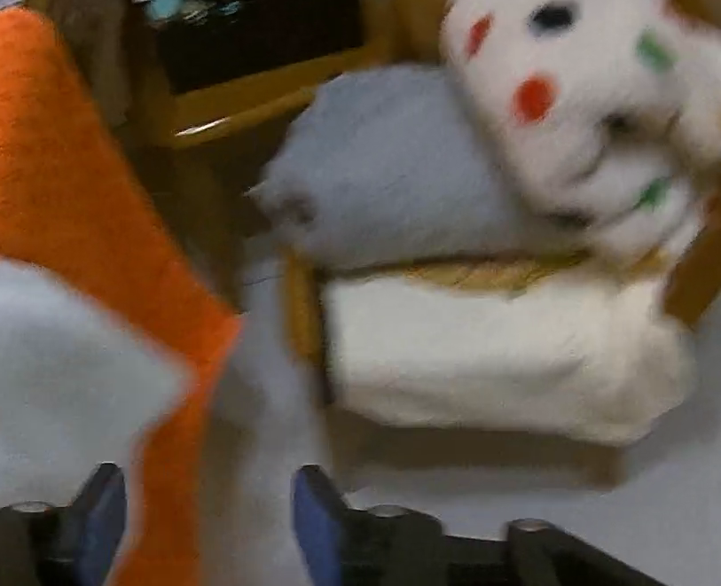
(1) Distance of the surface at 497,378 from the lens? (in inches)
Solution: I'd estimate 24.6 in.
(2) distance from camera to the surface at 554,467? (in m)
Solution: It's about 0.888 m away.
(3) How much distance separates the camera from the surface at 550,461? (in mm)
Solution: It's roughly 893 mm from the lens.
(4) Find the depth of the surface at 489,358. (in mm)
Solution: Its depth is about 609 mm.
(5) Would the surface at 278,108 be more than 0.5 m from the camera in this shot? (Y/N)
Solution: Y
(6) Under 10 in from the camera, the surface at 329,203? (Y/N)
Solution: N
